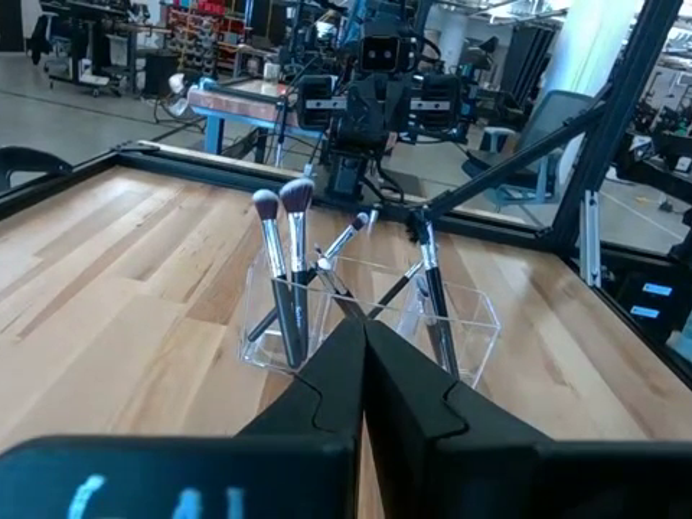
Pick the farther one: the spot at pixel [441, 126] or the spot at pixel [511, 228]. the spot at pixel [511, 228]
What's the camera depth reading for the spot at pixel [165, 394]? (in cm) ~30.9 centimetres
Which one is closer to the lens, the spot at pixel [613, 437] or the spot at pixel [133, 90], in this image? the spot at pixel [613, 437]
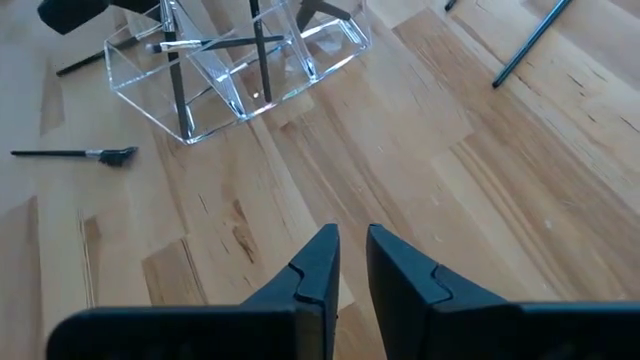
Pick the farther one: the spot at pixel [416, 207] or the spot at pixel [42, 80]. the spot at pixel [42, 80]
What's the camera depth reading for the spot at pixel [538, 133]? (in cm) ~21.1 centimetres
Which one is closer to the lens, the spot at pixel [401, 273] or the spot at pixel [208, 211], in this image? the spot at pixel [401, 273]
